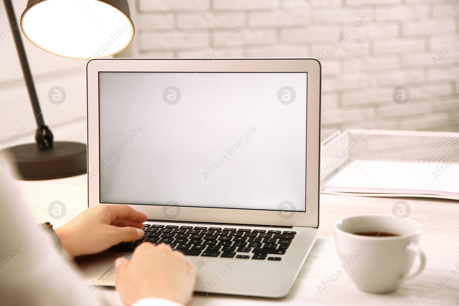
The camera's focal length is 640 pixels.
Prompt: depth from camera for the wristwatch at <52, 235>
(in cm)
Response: About 75 centimeters.

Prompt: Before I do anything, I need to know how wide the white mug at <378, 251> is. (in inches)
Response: Around 4 inches, I'd say.

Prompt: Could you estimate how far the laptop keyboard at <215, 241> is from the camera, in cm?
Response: I'd say 81 centimeters.

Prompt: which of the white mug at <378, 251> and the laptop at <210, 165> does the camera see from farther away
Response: The laptop.

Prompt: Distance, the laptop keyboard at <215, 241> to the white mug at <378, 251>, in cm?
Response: Just about 22 centimeters.

